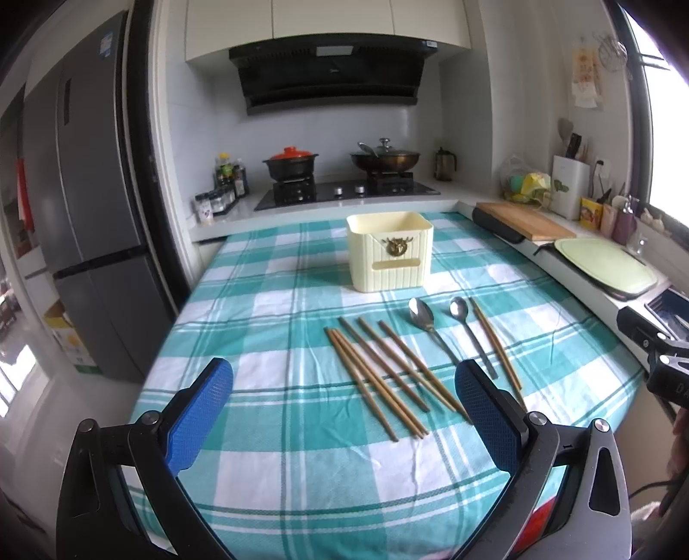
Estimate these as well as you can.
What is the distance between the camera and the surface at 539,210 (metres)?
0.812m
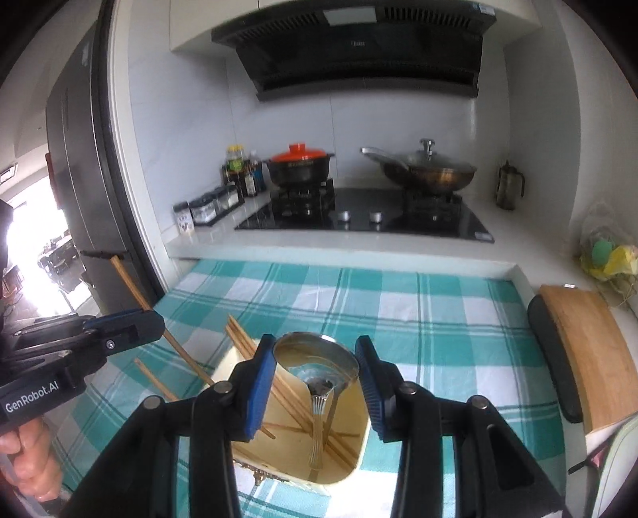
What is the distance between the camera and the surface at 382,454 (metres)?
0.238m
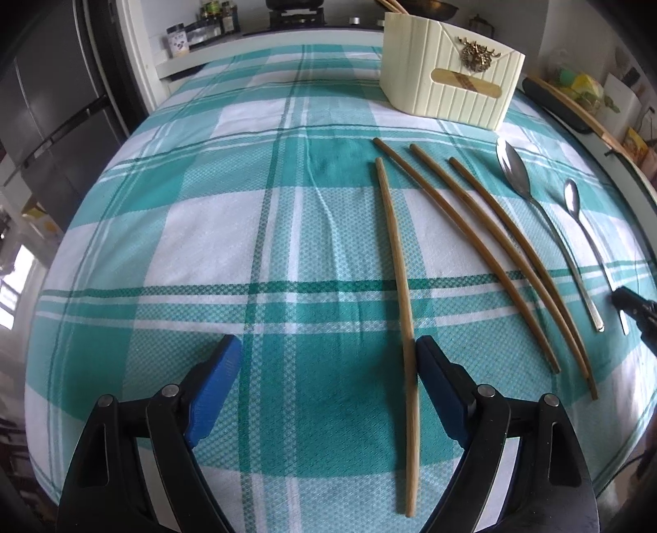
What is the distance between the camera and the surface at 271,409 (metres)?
0.102m
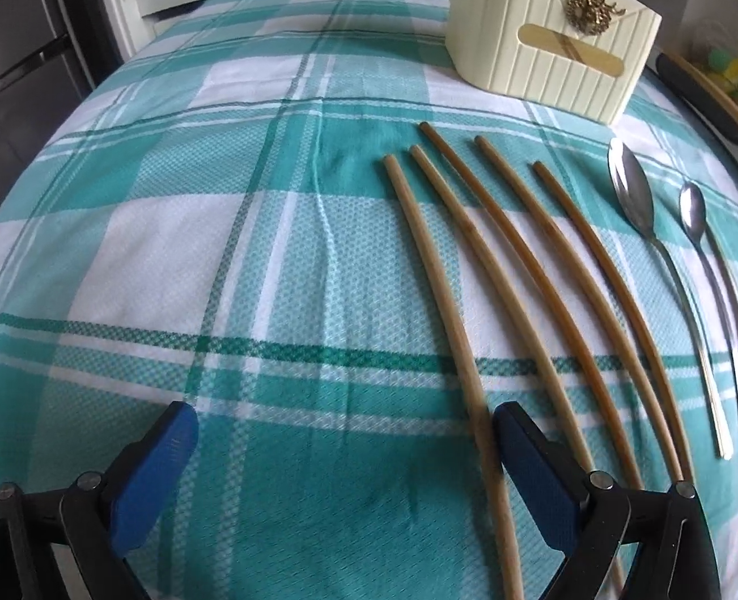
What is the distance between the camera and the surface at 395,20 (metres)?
0.320m
